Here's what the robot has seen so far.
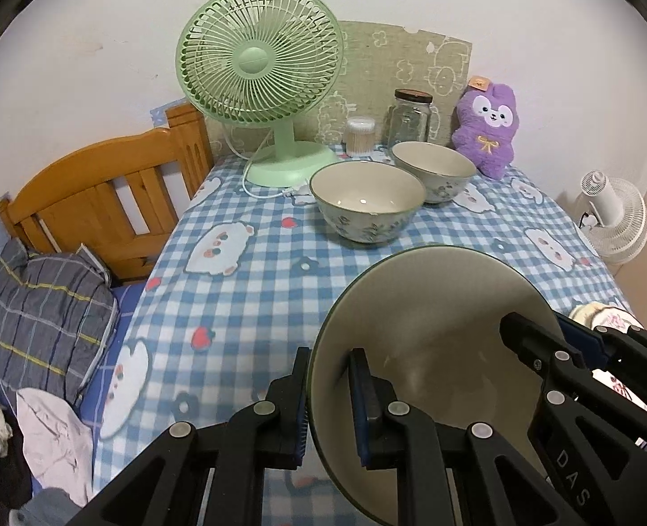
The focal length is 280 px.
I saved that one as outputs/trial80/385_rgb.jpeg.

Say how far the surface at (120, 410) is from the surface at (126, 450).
roughly 39 mm
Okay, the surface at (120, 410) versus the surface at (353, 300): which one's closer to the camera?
the surface at (353, 300)
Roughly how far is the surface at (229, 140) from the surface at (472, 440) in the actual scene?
roughly 625 mm
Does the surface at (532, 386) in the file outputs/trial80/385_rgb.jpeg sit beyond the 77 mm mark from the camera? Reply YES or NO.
YES
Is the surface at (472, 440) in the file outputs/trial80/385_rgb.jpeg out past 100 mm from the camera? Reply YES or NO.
NO
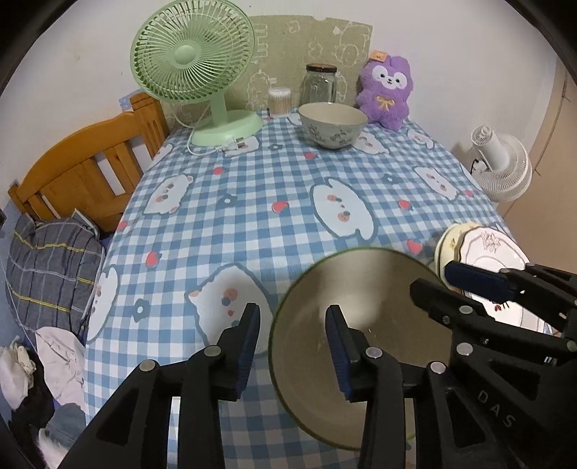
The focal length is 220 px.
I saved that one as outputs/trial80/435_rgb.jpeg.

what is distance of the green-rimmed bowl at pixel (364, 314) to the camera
roughly 155 mm
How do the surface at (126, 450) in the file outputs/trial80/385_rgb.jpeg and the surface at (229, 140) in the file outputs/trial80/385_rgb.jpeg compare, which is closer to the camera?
the surface at (126, 450) in the file outputs/trial80/385_rgb.jpeg
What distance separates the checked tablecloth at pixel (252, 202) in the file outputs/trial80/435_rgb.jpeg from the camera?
roughly 296 mm
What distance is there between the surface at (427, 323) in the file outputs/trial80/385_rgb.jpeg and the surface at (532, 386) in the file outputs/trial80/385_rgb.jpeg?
roughly 70 mm
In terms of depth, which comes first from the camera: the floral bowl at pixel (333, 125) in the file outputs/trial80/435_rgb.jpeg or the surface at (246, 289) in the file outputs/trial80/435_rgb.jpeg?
the surface at (246, 289) in the file outputs/trial80/435_rgb.jpeg
